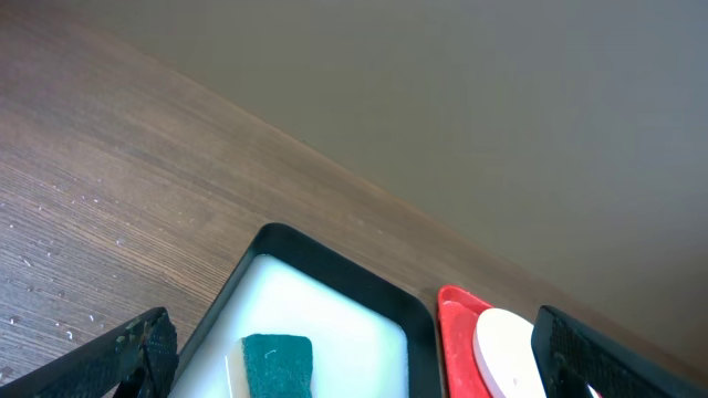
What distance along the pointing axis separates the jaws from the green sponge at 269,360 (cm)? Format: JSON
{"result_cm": 9.8}
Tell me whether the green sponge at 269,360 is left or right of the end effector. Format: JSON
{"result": "left"}
